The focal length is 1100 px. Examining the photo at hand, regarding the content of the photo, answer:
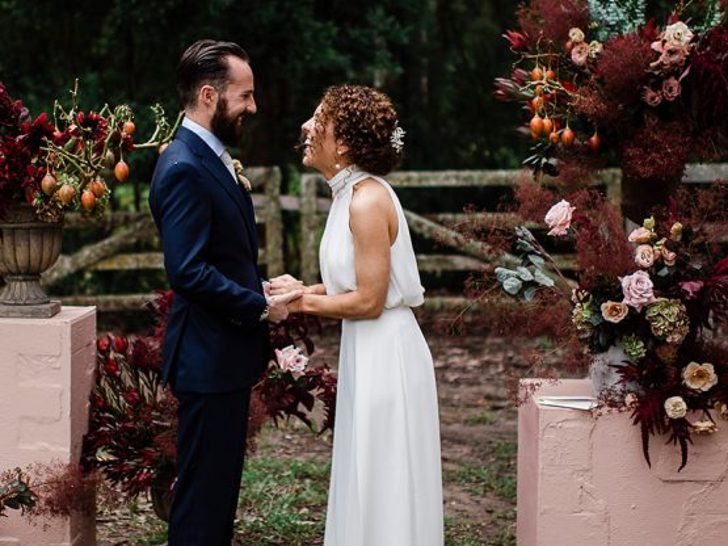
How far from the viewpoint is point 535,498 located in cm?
434

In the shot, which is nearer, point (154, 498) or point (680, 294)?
point (680, 294)

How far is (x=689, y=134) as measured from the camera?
444cm

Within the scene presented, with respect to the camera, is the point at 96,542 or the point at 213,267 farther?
the point at 96,542

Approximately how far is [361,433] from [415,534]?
427mm

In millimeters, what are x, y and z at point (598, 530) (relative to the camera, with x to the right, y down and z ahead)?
(893, 985, 4329)

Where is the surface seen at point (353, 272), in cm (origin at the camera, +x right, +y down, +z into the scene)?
(-4, 0, 415)

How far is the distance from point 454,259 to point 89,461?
5.99 metres

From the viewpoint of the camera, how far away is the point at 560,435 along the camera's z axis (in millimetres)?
4296

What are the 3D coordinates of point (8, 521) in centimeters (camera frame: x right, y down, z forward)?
(-144, 101, 440)

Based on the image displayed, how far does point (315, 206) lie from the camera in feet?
33.0

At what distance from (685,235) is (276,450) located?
11.3 feet

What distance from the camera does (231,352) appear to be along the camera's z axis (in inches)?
159

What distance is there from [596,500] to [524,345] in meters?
5.51

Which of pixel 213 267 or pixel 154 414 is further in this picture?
pixel 154 414

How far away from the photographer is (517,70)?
15.0 ft

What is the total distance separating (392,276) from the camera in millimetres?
4143

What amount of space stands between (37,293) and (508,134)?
8.74 metres

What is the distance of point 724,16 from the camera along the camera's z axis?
182 inches

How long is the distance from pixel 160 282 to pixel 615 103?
750 cm

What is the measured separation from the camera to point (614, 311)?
4.16 metres
